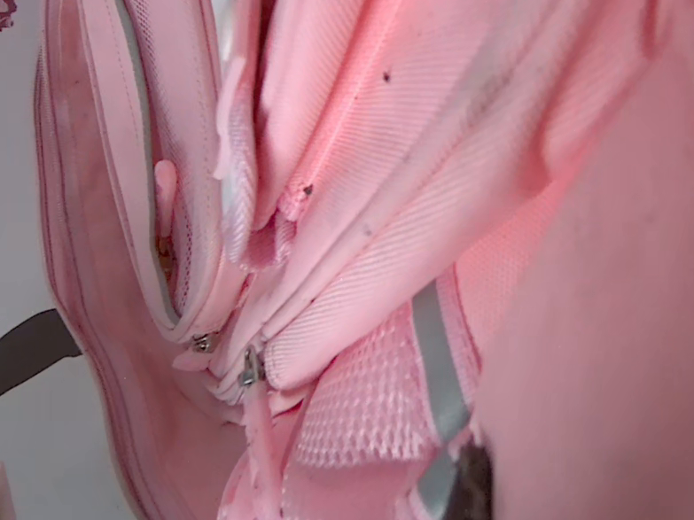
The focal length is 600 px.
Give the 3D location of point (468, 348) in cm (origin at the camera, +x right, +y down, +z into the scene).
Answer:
(2.3, 1.5, 11.1)

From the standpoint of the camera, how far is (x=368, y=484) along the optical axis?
0.130 m

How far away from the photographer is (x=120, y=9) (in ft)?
0.766

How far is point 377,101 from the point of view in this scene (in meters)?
0.107

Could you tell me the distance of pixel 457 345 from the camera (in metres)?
0.112

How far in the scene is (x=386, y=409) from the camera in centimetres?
12.9

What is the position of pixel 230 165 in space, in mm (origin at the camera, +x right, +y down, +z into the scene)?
(-25, -22, 149)

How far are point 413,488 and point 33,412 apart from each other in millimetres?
684

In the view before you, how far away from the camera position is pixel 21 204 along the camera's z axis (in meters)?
0.694

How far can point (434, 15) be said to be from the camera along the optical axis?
0.087m

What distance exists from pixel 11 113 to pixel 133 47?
1.684 ft

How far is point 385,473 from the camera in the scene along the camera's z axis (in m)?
0.127

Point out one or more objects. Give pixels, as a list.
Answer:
- pink fabric [633,409]
